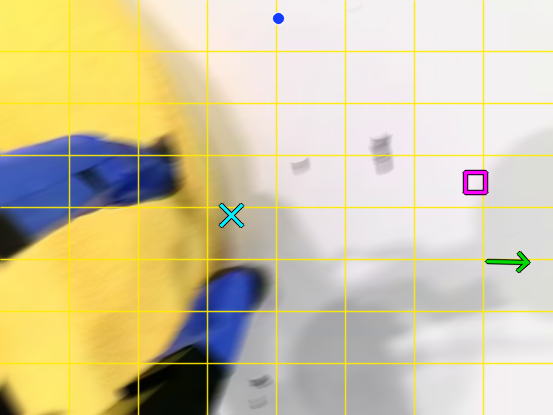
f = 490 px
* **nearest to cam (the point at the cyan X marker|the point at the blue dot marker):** point at the blue dot marker
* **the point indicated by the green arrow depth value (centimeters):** 13.2
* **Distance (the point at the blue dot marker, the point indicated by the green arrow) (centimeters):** 9.8
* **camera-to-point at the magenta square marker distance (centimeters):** 13.3
